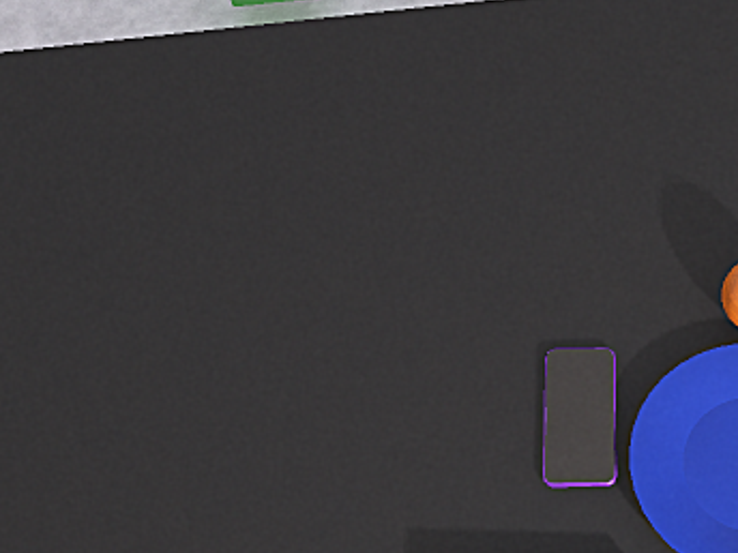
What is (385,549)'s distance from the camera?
114.5cm

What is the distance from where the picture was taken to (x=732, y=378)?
1.15 meters

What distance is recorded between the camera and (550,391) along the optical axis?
1184 millimetres

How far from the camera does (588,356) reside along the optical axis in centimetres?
119.5

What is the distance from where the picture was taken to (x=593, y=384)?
3.866 feet
